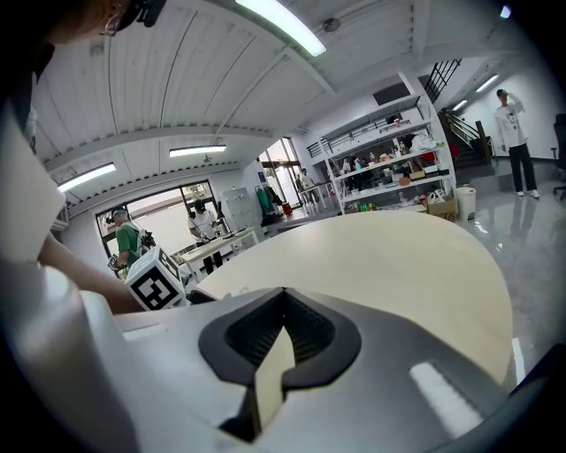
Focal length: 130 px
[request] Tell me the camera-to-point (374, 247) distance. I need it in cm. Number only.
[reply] 36
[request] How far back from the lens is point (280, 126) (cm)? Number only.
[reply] 287
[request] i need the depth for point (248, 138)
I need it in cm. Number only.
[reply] 300
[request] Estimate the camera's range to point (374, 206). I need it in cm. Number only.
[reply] 206
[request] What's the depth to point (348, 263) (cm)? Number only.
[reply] 35
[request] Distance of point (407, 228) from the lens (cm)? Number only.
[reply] 36
